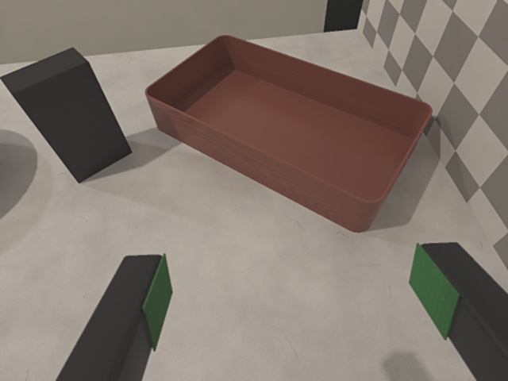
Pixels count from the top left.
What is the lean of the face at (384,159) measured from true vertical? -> Roughly 90 degrees.
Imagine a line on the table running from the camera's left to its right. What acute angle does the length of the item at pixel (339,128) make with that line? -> Roughly 35 degrees.
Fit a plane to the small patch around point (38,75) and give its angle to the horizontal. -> Roughly 0 degrees.
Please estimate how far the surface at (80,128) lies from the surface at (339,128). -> Roughly 29 centimeters.
